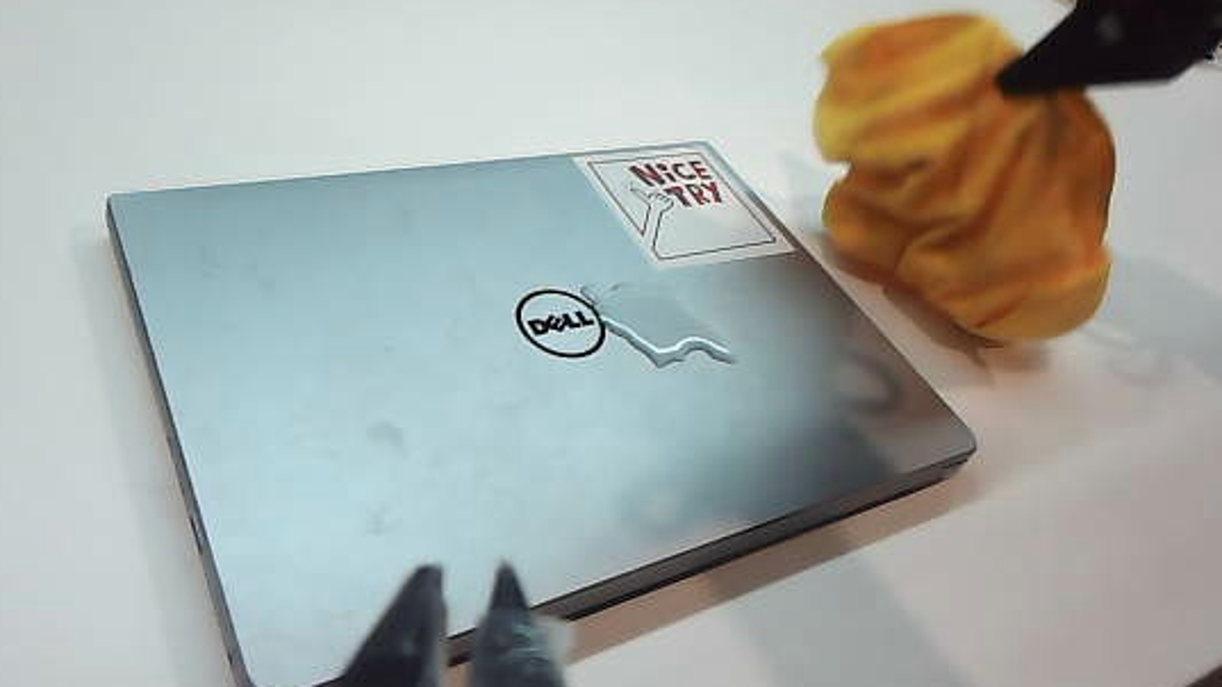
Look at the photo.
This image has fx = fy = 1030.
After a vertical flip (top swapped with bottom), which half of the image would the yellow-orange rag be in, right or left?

right

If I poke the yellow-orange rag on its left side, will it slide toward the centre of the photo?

no

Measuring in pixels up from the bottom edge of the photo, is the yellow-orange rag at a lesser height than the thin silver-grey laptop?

no

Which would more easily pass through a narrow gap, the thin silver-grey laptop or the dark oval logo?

the dark oval logo

